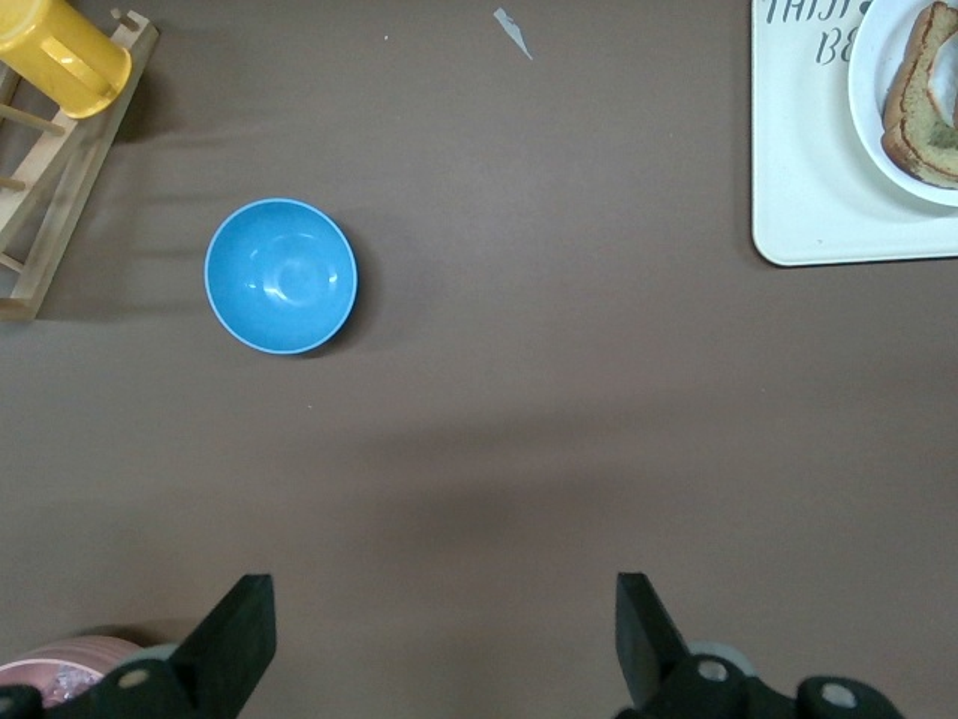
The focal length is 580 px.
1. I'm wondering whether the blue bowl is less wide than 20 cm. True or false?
true
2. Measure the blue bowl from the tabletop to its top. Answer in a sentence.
I'd say 5.0 cm.
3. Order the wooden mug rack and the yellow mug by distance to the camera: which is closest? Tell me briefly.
The yellow mug, it seems.
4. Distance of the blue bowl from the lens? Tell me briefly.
About 54.4 cm.
